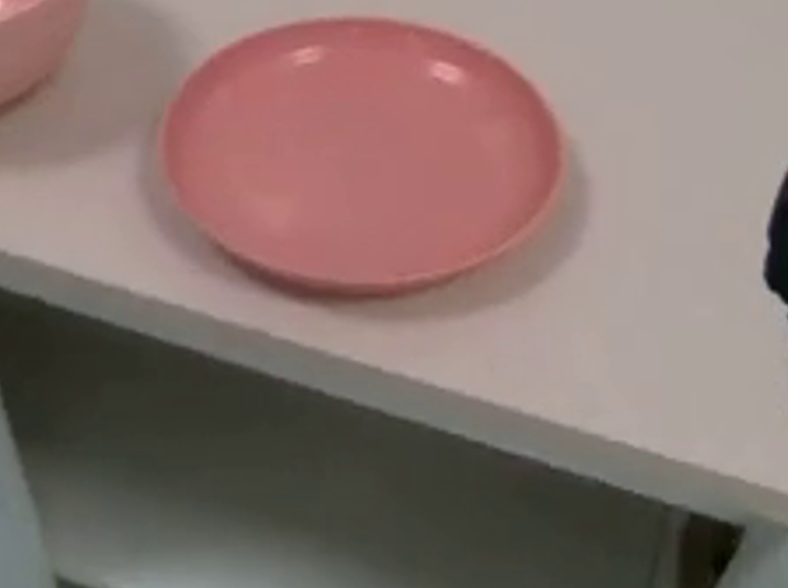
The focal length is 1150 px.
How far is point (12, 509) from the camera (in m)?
0.69
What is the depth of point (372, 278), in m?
0.45
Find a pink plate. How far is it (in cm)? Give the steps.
Position in the image: (358, 138)
Endpoints: (162, 155), (562, 155)
Size in pixels = 562 − 162 = 400 px
Physical size ≈ 16.9 cm
Distance from the camera = focal length × physical size / size in pixels = 1150 × 16.9 / 400 = 48.6 cm
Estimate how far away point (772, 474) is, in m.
0.39
